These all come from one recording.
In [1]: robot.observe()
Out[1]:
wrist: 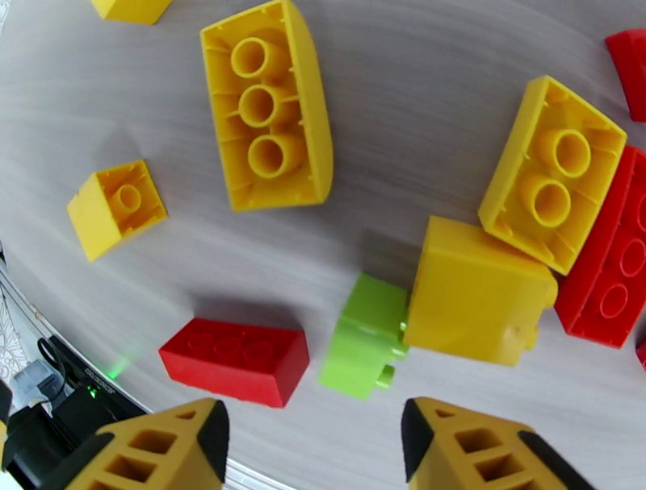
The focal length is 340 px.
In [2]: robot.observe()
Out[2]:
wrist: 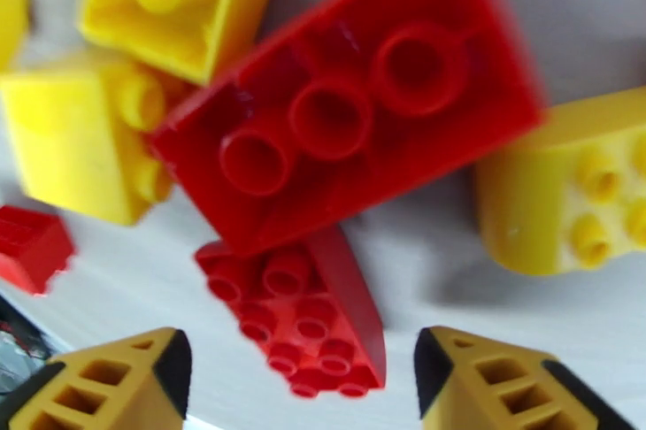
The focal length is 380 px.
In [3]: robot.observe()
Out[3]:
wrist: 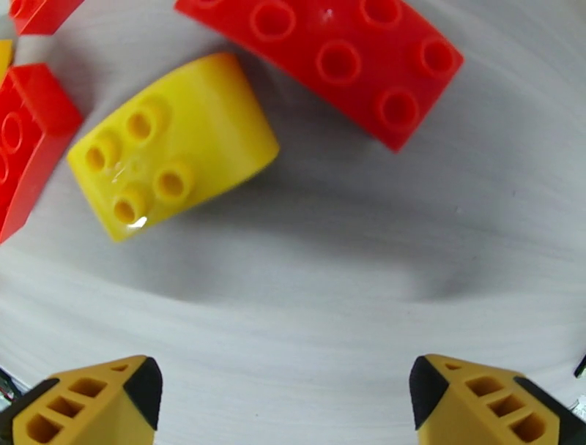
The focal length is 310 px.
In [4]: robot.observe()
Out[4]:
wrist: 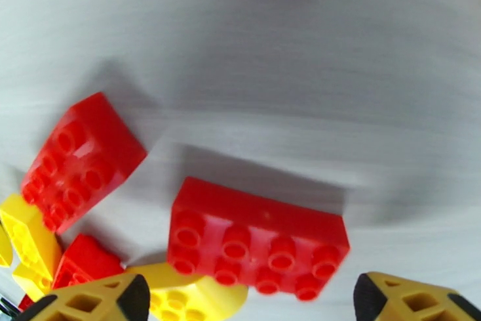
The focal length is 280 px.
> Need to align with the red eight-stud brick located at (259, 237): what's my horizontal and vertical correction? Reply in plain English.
Roughly 1mm left and 19mm up.
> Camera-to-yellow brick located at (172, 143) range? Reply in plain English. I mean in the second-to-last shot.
The depth is 65mm.
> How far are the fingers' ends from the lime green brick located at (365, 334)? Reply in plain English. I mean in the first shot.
The gap is 27mm.
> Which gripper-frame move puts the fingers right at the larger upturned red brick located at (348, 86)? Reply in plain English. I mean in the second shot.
Looks like 3mm right, 70mm up and 5mm back.
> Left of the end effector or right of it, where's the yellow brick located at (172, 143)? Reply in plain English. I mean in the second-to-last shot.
I'm going with left.
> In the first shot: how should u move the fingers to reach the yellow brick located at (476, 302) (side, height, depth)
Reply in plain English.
Estimate: 40mm right, 33mm up and 10mm forward.
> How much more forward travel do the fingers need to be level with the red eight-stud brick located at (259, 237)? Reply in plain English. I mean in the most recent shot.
That'd be 10mm.
